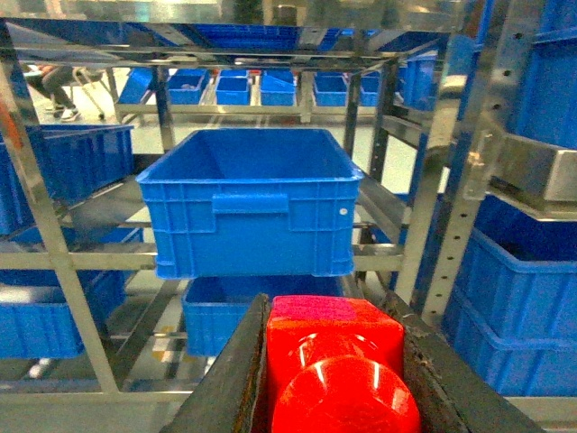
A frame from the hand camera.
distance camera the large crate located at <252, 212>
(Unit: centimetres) Roughly 51.6 cm from the viewpoint.
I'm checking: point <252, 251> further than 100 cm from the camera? no
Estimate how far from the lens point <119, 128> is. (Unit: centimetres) It's 119.7 cm away.
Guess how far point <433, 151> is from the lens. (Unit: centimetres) Depth: 58.0 cm.
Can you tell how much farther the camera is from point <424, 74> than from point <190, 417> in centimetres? Around 107.3 cm deeper.
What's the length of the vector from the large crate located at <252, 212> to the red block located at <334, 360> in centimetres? It's about 45.3 cm.
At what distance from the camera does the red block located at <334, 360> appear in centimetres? About 7.0 cm.
